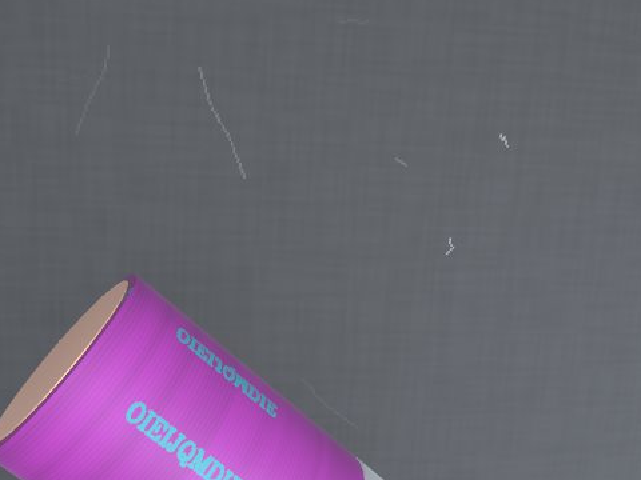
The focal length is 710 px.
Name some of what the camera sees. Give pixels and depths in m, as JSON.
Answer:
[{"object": "battery", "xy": [206, 472], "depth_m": 0.094}]

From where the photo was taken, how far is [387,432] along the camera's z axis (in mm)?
135

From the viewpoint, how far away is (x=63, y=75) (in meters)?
0.112

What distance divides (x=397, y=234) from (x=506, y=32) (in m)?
0.039

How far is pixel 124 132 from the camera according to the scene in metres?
0.115

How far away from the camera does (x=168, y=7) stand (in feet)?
0.372

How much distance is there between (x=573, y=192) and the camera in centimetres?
13.5

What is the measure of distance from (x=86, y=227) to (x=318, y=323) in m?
0.044

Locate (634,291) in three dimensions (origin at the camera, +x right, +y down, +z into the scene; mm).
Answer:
(61, 10, 142)

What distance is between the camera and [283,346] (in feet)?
0.419

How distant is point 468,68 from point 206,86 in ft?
0.148

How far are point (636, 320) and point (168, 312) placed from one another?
0.093m

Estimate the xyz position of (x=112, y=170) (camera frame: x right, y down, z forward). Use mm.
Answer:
(-34, -11, 116)

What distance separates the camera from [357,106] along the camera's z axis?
0.123 metres

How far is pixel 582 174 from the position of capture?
5.30 inches
